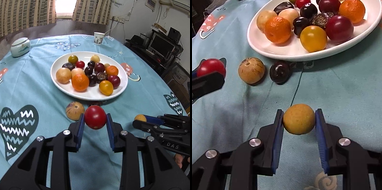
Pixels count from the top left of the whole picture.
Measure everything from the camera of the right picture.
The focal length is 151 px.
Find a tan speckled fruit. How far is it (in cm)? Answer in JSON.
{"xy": [251, 70], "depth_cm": 21.2}
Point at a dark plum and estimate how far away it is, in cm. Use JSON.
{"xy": [279, 71], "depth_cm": 20.6}
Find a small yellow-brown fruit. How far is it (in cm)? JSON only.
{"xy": [299, 118], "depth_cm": 10.6}
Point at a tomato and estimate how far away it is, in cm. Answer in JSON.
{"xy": [211, 68], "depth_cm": 13.3}
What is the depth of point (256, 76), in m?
0.22
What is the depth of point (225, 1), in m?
1.03
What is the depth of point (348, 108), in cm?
16.3
